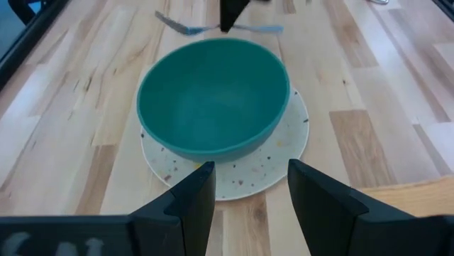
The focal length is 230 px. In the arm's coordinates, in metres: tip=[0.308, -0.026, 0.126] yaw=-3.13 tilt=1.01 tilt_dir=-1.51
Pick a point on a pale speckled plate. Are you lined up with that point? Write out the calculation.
Pale speckled plate: pixel (277, 160)
Where the gripper would land if it went straight down: (251, 236)
Offset right in the image ≈ 0.032 m
Offset up in the image ≈ 0.075 m
Image right, in the arm's axes = (cos(yaw), sin(yaw)) = (cos(-3.13), sin(-3.13)) = (-1.000, -0.012)
Image up, in the arm's axes = (-sin(yaw), cos(yaw)) = (0.012, -1.000)
Move = offset right × image right + offset up × image up = 0.032 × (-1.000, -0.012) + 0.075 × (0.012, -1.000) = (-0.031, -0.075) m
New position = tip + move = (0.308, -0.026) + (-0.031, -0.075) = (0.277, -0.101) m
Distance to move = √((-0.031)² + (-0.075)²) = 0.081 m
Lined up (within 0.02 m)? 0.081 ≥ 0.02, so no
